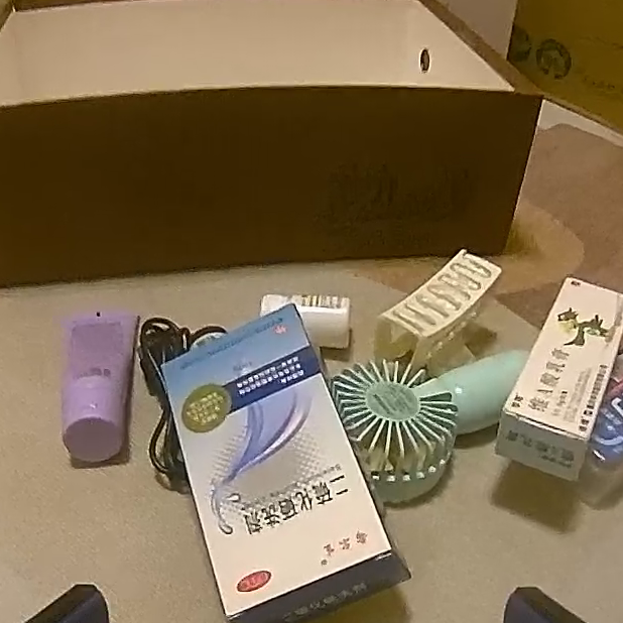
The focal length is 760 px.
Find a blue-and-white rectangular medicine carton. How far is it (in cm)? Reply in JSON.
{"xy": [282, 472], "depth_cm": 28.0}
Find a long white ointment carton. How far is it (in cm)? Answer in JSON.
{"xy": [570, 381], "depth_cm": 32.4}
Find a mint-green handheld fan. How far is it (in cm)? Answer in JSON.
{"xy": [398, 421], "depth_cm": 33.2}
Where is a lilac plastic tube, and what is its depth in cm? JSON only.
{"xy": [98, 401], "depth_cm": 33.9}
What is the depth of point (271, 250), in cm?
45.3
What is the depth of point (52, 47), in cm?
54.5
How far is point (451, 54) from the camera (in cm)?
52.3
